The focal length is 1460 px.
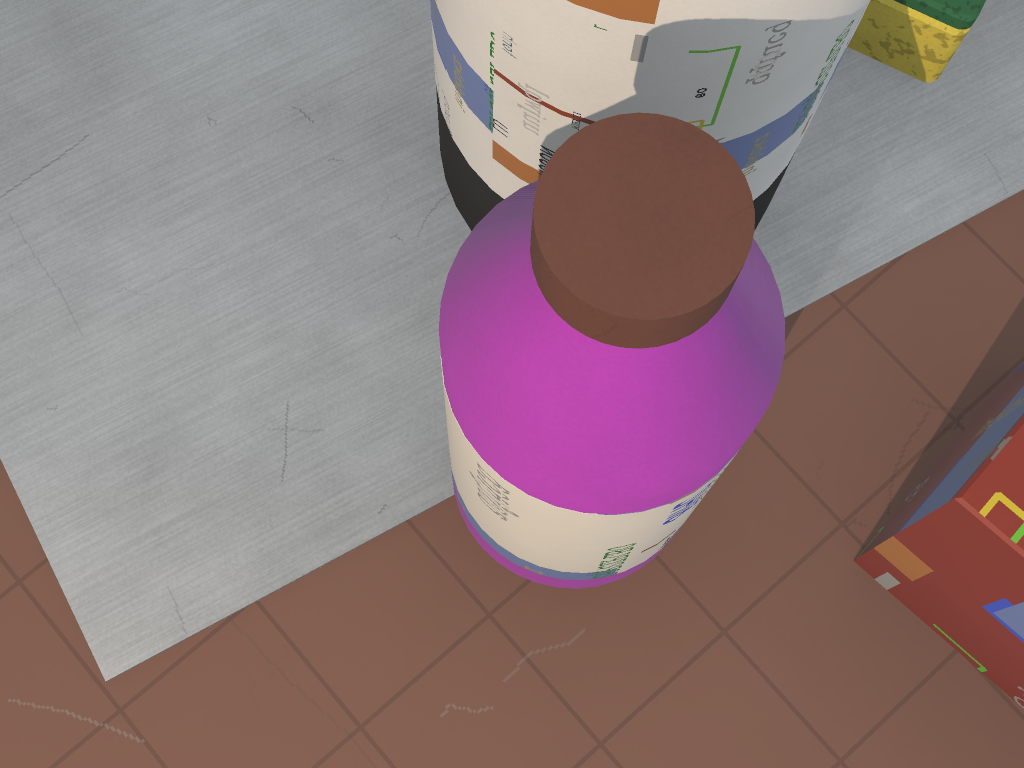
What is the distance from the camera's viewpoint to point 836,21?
0.826 feet

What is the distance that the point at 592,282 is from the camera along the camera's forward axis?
0.635 ft

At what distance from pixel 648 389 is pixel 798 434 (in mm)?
148

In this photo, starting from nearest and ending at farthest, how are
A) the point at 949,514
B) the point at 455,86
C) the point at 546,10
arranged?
the point at 546,10, the point at 949,514, the point at 455,86

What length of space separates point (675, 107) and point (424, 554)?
13.4 centimetres

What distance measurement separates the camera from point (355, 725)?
33.5cm

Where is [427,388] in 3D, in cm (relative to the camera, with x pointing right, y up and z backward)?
(-2.1, -0.1, -35.6)

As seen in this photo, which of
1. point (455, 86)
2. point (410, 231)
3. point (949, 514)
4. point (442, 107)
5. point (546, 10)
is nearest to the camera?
point (546, 10)

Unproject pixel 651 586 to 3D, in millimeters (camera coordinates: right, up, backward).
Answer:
(33, -48, -345)

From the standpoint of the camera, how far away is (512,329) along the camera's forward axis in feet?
0.726

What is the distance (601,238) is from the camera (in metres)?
0.195

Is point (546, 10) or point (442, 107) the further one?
point (442, 107)

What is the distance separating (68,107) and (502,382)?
0.198 m

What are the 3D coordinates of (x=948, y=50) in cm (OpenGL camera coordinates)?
(10.9, 8.3, -36.3)

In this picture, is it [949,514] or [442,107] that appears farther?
[442,107]

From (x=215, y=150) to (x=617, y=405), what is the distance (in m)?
0.189

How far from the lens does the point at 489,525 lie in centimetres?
30.8

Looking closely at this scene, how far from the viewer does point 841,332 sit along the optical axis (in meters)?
0.363

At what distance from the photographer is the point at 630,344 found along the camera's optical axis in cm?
20.3

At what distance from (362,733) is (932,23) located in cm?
21.8

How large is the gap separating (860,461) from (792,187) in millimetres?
73

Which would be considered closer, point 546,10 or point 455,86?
point 546,10

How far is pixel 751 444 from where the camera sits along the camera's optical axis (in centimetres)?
35.5
